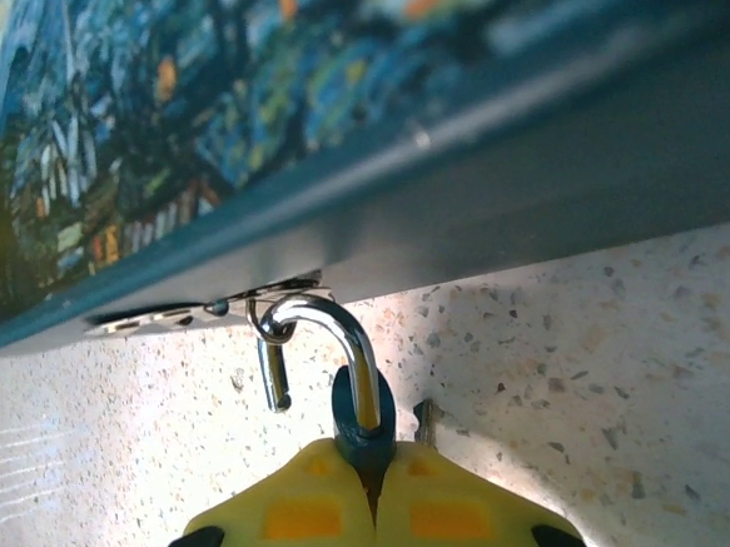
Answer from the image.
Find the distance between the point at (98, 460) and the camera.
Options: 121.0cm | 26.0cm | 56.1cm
26.0cm
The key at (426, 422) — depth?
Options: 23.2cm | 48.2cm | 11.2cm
11.2cm
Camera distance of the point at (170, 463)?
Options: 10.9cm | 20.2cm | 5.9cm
20.2cm
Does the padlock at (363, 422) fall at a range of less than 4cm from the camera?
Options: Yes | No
No
